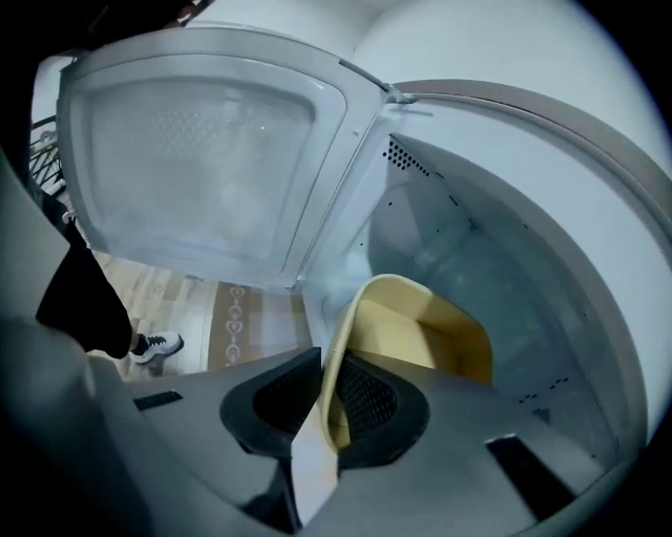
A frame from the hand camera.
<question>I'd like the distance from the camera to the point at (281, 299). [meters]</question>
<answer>~0.216 meters.</answer>
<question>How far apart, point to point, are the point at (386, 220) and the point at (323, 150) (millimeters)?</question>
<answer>~124 millimeters.</answer>
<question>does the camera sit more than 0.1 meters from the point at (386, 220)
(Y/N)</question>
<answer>Y.</answer>
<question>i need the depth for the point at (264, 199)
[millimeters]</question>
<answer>~126 millimeters.</answer>
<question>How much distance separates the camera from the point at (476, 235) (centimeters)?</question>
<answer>~23.4 centimeters.</answer>
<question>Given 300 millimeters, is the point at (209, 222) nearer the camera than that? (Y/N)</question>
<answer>Y.</answer>
